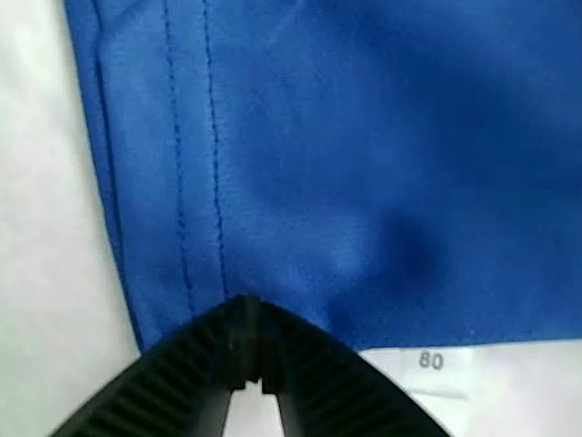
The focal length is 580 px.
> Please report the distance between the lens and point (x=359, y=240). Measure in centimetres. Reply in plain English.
Depth: 12.2 cm.
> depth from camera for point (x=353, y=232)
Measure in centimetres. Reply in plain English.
Maybe 12.1 cm.
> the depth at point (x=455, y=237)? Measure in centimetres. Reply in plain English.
Estimated at 11.9 cm.
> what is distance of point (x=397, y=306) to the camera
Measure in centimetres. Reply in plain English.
Its depth is about 12.1 cm.
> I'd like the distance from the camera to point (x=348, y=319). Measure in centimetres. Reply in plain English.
Close to 12.3 cm.
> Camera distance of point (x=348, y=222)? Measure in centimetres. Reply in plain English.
Approximately 12.1 cm.
